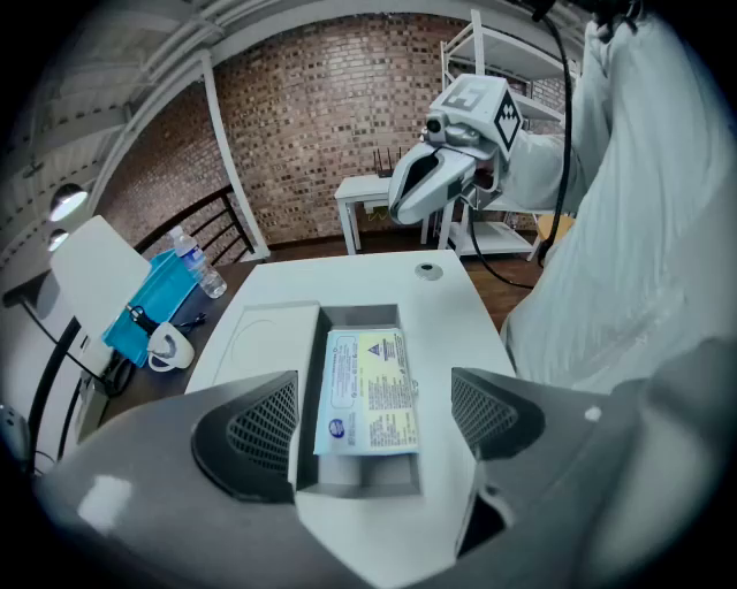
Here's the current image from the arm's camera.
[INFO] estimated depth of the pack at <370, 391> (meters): 0.153
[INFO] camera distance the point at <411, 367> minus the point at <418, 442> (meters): 0.127
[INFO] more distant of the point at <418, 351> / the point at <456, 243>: point at <456, 243>
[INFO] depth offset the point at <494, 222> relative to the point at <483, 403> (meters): 1.740
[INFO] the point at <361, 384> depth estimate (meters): 0.158
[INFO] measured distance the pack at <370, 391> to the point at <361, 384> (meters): 0.011
